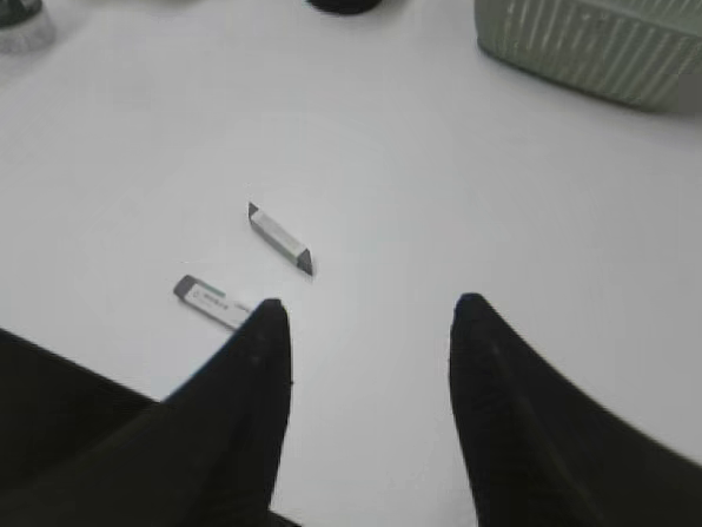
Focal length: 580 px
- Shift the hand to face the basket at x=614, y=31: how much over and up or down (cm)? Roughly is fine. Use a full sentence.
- Aligning the claw with the basket at x=614, y=31 in the gripper's own frame takes 17 cm right and 3 cm up.
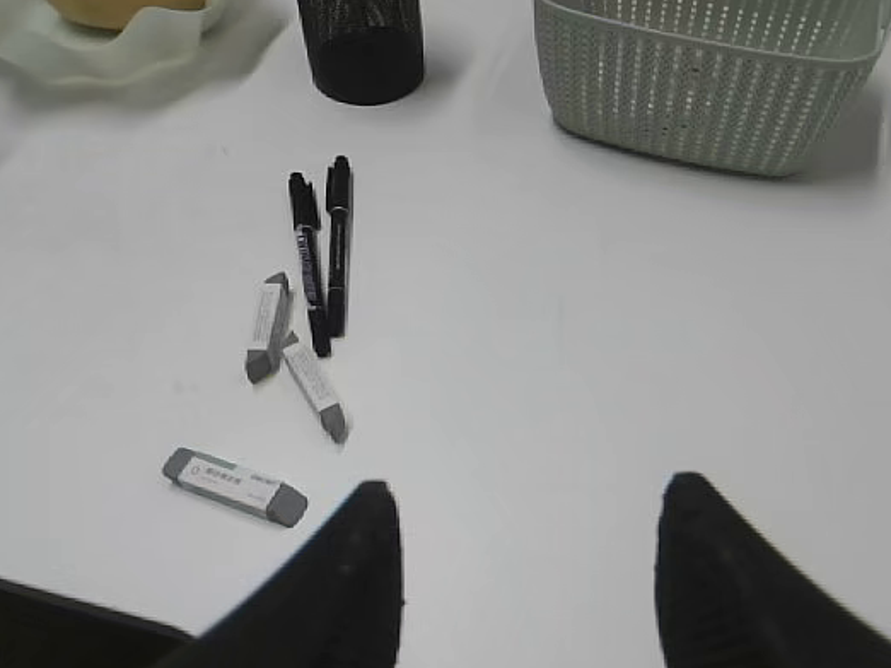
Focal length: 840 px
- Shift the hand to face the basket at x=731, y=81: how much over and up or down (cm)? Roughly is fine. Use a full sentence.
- Aligning the claw with the basket at x=731, y=81 in the gripper's own frame takes 11 cm right and 3 cm up.
